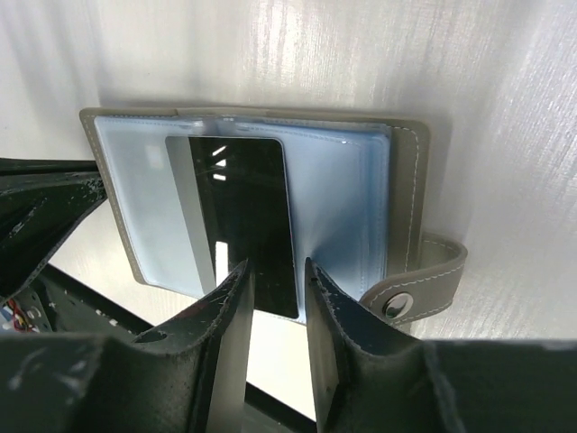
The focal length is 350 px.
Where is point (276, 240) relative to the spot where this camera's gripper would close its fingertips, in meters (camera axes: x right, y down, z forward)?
(-0.001, -0.012, -0.004)

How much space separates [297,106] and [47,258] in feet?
0.506

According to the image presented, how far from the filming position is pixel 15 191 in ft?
0.513

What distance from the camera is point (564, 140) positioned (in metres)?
0.093

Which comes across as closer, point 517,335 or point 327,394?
point 327,394

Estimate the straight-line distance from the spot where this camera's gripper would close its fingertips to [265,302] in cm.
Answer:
2.6

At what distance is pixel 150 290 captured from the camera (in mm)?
243

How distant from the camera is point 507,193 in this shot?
0.346 ft

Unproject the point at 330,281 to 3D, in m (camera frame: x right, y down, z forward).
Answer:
(0.014, 0.021, 0.117)

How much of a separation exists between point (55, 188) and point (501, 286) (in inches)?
7.74

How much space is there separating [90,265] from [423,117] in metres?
0.264

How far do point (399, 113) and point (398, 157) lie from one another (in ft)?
0.045

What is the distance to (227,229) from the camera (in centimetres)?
15.5

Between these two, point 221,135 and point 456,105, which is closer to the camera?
point 456,105

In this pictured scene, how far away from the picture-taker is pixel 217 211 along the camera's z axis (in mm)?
153

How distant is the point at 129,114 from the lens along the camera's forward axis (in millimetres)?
159

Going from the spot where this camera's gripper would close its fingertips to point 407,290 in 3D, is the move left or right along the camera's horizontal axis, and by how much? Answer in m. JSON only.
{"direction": "right", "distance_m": 0.041}

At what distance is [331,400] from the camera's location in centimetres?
6.9

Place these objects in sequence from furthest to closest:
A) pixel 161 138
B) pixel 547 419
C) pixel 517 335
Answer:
pixel 161 138, pixel 517 335, pixel 547 419

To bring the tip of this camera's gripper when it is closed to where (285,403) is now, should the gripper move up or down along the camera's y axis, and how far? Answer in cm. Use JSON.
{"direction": "down", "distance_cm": 9.6}

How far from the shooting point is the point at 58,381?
31mm

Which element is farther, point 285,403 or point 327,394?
point 285,403

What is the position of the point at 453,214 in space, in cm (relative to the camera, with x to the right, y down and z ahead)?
(5.5, -0.2, 11.6)

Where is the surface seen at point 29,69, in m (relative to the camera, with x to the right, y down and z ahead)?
(-0.145, -0.084, 0.195)

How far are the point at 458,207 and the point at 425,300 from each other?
0.033 meters

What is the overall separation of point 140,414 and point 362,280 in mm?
106

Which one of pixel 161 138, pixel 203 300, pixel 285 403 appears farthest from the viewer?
pixel 285 403
